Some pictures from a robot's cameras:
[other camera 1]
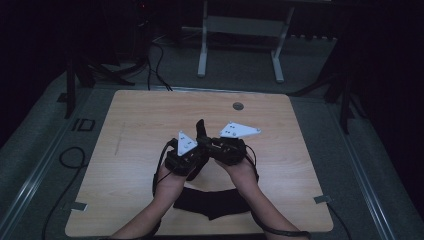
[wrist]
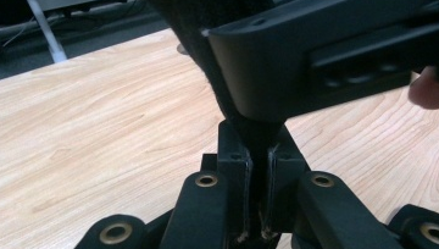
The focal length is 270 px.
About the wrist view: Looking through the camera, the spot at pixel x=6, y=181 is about 0.27 m away.
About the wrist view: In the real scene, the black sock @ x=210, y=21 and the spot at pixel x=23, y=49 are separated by 1.97 m, point to point.
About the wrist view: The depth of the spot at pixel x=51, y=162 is 0.29 m.
